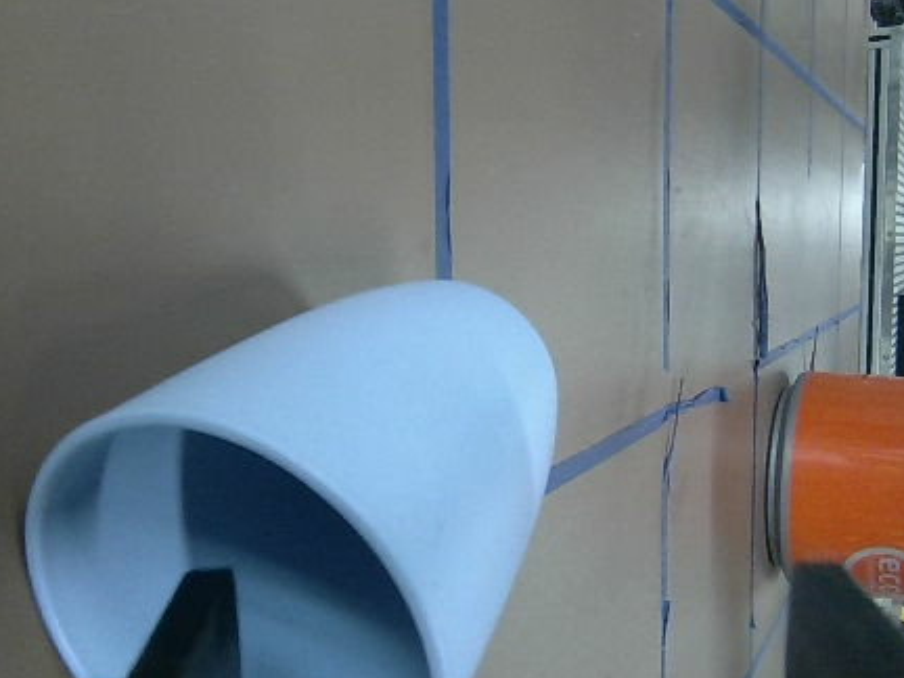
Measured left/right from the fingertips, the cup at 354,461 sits 2.5 centimeters to the left.
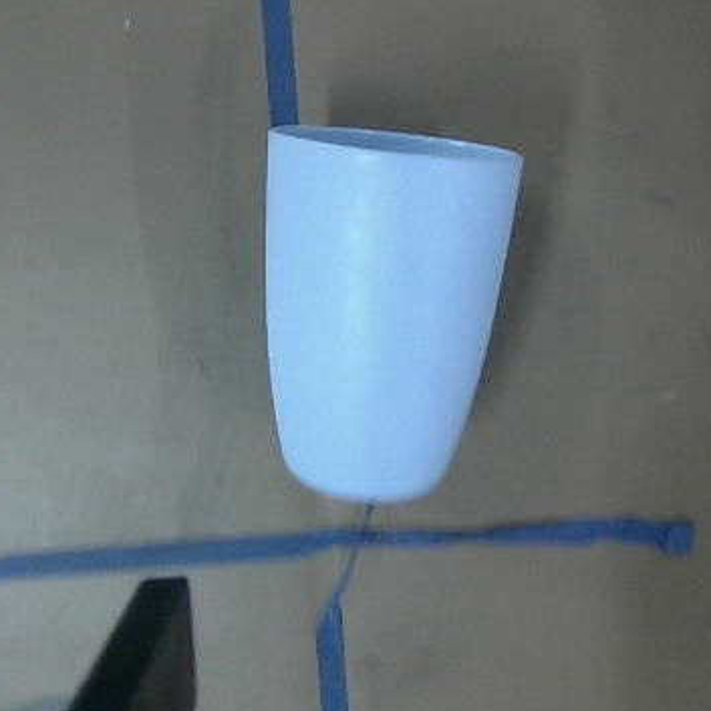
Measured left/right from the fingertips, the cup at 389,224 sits 1.6 centimeters to the left.
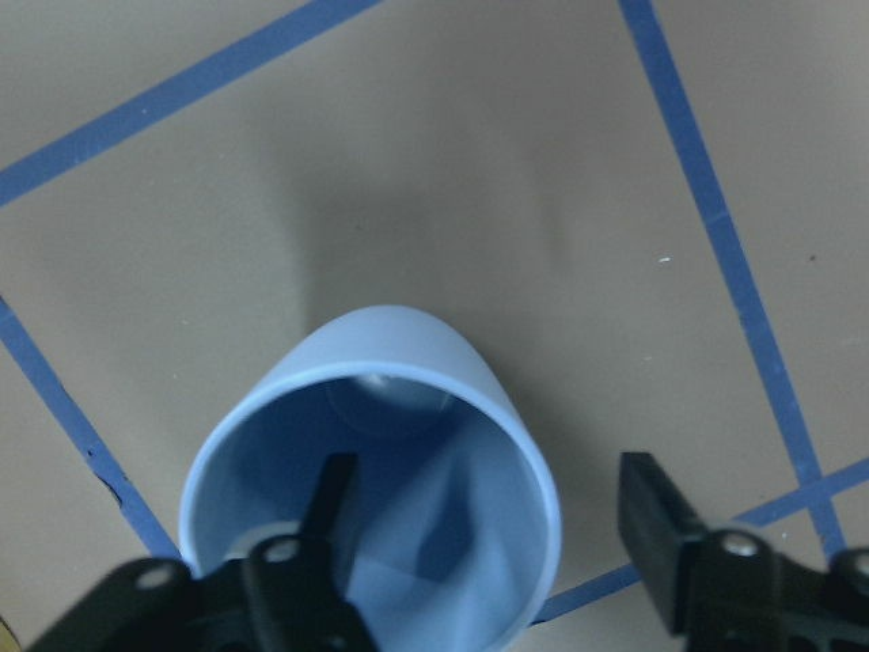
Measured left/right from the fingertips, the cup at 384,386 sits 3.5 centimeters to the left.
